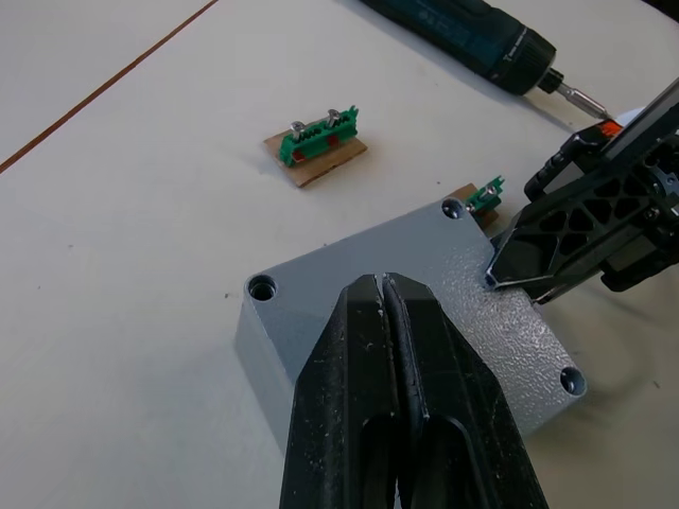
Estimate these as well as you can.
Which is the more faraway one, the lid at (446,287) or pixel (224,133)?
pixel (224,133)
What's the depth to pixel (313,402)? Give it in centimeters. Number only.
6.2
Taking depth into account, what's the distance between pixel (499,316) and the lid at (446,287)? Give it in centimeters. Number only.
1.8
Can you tell me which is farther away, pixel (52,335) or pixel (479,402)?
pixel (52,335)
Which is closer to where the photo was taken from, pixel (168,315) or pixel (499,316)?
pixel (499,316)
